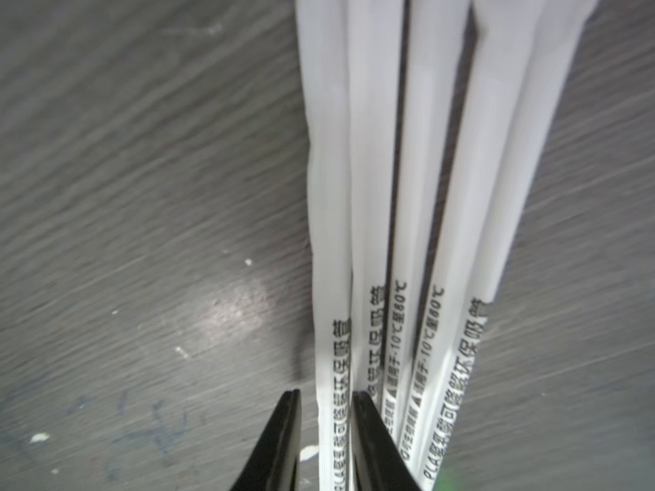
> please estimate depth for the spot at pixel [418, 418]
106 millimetres.
> please estimate depth for the spot at pixel [373, 160]
67 millimetres.
> please estimate depth for the spot at pixel [134, 300]
87 millimetres.
